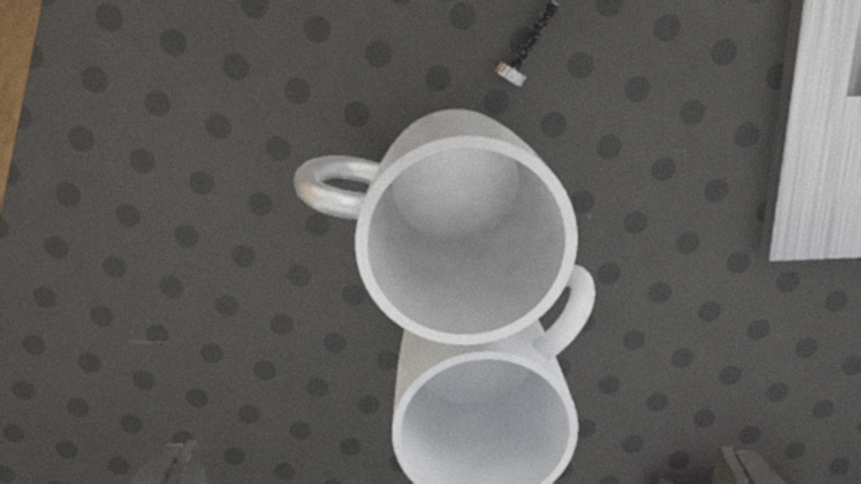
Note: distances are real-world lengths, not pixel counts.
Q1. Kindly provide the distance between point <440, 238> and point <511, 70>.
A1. around 8.9 cm

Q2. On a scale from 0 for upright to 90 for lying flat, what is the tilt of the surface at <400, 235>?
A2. around 5 degrees

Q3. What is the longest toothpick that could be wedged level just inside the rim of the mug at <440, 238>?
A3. around 7.1 cm

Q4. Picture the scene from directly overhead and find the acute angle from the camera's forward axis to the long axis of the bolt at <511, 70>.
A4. around 33 degrees

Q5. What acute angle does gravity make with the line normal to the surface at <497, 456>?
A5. around 89 degrees

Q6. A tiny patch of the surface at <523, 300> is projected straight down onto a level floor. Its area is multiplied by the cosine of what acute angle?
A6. around 89 degrees

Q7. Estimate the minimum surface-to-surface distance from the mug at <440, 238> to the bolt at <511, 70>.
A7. around 1.8 cm

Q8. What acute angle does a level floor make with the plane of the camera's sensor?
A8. around 20 degrees

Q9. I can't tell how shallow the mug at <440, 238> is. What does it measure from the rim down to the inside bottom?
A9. around 9.2 cm

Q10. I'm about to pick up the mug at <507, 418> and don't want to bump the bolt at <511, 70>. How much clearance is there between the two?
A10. around 8.4 cm

